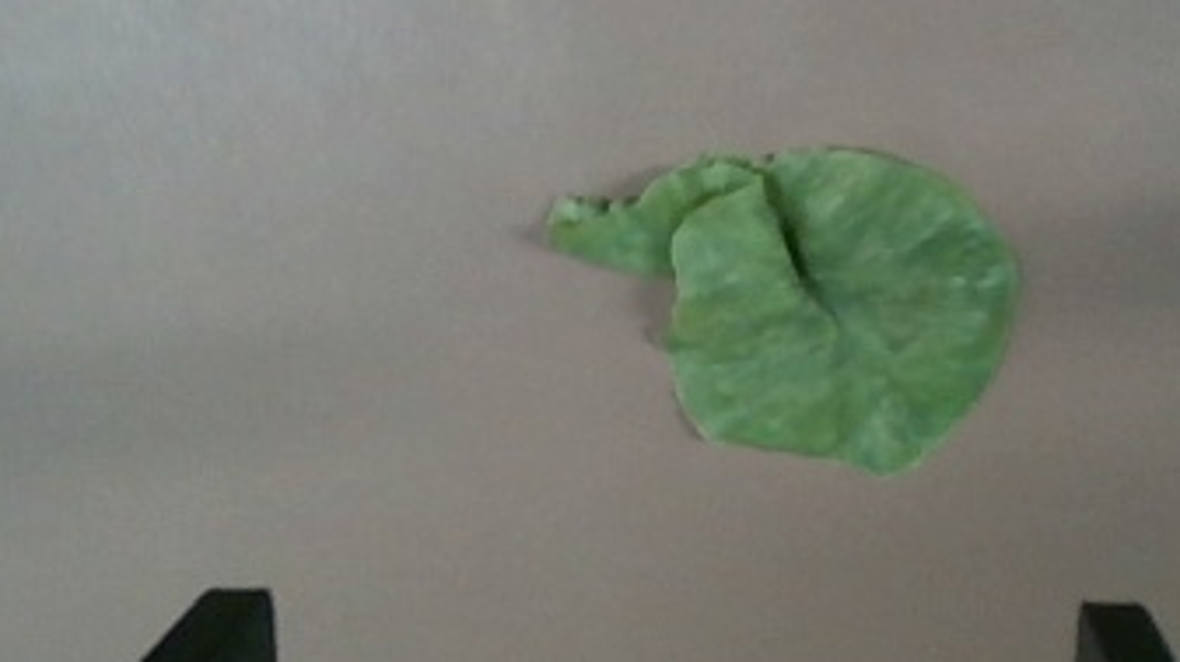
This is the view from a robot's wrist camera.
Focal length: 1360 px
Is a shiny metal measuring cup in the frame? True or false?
False.
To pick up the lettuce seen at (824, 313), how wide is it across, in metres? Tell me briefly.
It measures about 0.096 m.
